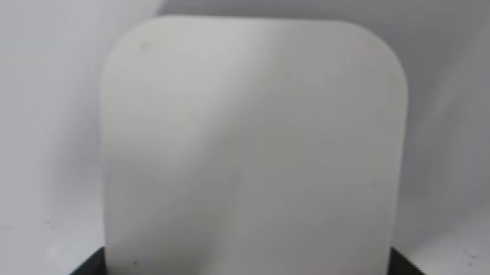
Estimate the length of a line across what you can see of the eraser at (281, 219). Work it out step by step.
True size ≈ 6.1 cm
Endpoints: (105, 219), (394, 219)
Size in pixels = 394 - 105 = 289 px
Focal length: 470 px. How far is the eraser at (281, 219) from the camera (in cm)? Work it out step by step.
Distance = focal length · true size / size in pixels = 470 · 6.1 / 289 = 9.9 cm
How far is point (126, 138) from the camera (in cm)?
9.7
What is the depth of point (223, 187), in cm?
9.8
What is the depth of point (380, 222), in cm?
9.7
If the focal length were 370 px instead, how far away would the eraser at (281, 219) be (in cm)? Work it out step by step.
Distance = focal length · true size / size in pixels = 370 · 6.1 / 289 = 7.8 cm
